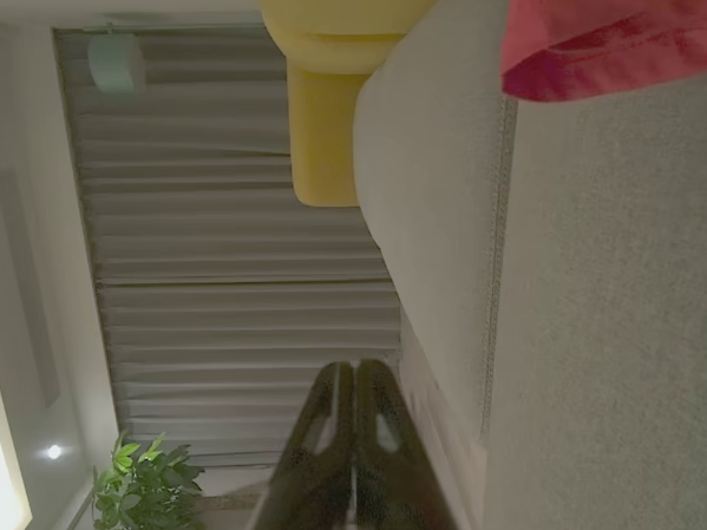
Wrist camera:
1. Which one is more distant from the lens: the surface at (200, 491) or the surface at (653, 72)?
the surface at (200, 491)
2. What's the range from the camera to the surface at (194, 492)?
3.47 m
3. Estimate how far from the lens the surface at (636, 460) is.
0.22 m
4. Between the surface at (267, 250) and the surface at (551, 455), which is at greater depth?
the surface at (267, 250)
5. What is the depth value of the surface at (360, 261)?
3.81 m
